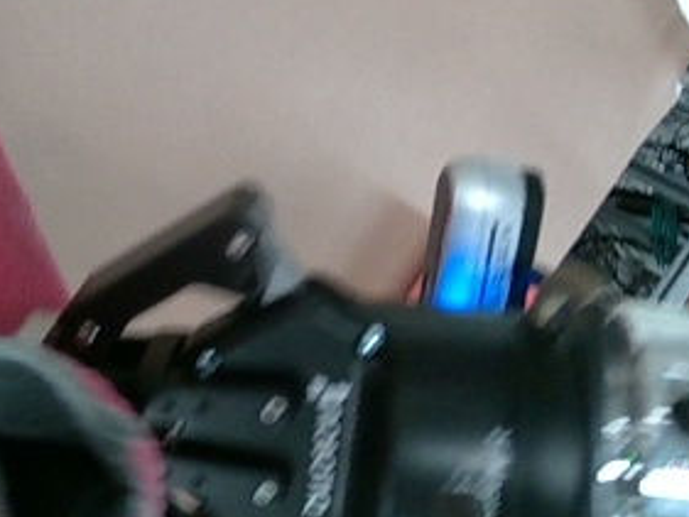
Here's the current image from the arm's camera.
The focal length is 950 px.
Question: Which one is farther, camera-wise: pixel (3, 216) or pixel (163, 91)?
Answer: pixel (163, 91)

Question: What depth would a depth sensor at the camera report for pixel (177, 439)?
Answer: ~21.7 cm

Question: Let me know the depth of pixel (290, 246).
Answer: ~86.5 cm

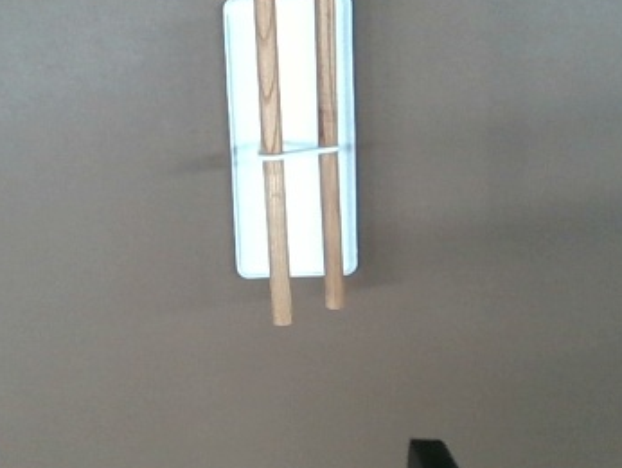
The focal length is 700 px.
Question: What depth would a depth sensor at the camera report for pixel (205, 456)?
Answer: ~66.3 cm

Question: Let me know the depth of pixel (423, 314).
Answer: ~64.3 cm

